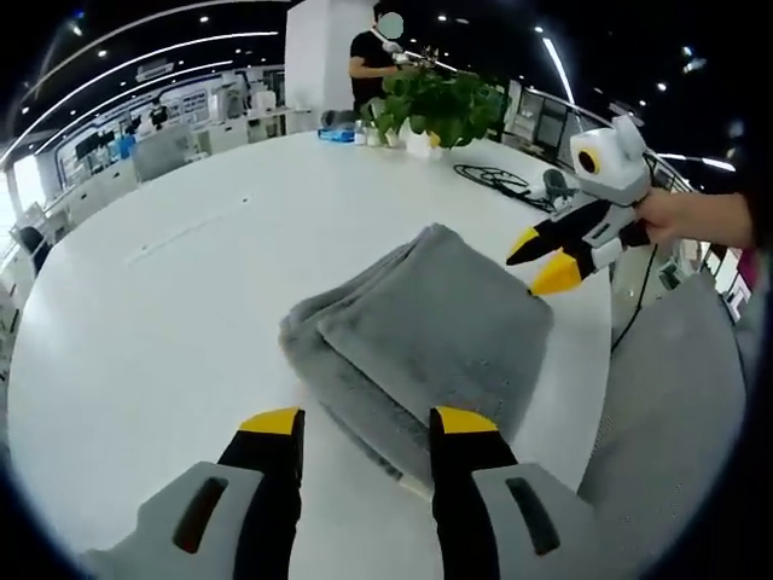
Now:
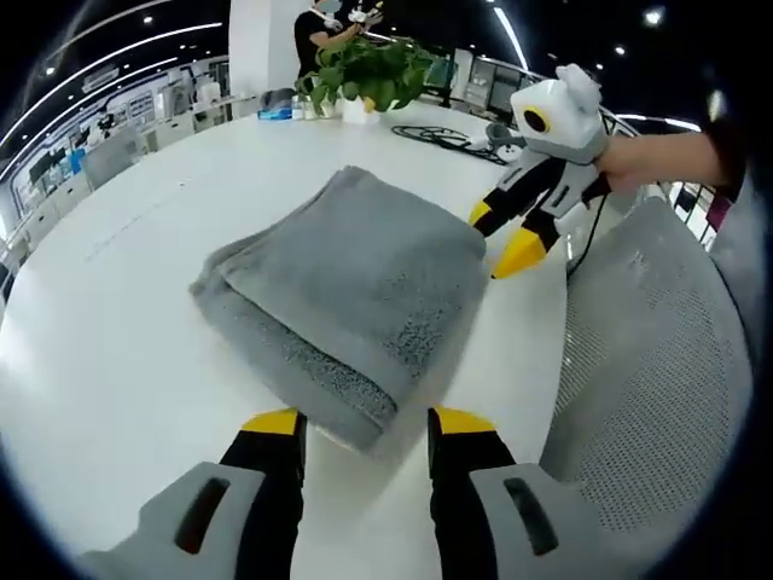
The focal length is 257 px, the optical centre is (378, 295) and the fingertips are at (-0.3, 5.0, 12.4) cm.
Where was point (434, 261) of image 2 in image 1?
[510, 335]
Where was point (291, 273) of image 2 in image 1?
[386, 337]
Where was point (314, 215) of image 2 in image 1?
[404, 275]
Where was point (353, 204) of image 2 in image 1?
[440, 268]
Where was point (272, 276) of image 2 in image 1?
[368, 338]
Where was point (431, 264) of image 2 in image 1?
[508, 338]
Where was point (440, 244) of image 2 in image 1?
[516, 319]
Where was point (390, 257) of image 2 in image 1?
[474, 330]
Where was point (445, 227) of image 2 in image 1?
[522, 303]
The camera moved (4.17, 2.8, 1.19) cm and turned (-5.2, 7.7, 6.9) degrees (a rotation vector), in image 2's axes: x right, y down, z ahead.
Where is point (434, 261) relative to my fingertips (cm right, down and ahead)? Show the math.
Match in image 1: (510, 335)
Lens distortion: too large to triangulate
Depth ≈ 17.2 cm
Right of the camera = (x − centre x) × depth / focal length = (434 − 378) × 17.2 / 257 = 3.7 cm
Down from the camera = (y − centre y) × depth / focal length = (261 − 295) × 17.2 / 257 = -2.3 cm
From the fingertips = (right, down, depth) − fingertips = (3.7, -2.3, 17.2) − (-0.3, 5.0, 12.4) = (4.0, -7.3, 4.8) cm
Between the fingers? no
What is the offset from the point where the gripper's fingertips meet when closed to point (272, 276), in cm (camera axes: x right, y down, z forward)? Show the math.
Match in image 1: (368, 338)
Lens distortion: too large to triangulate
Depth ≈ 14.5 cm
Right of the camera ≈ -6.4 cm
Down from the camera ≈ -1.1 cm
From the fingertips = (right, down, depth) − fingertips = (-6.4, -1.1, 14.5) − (-0.3, 5.0, 12.4) = (-6.1, -6.1, 2.1) cm
Between the fingers? no
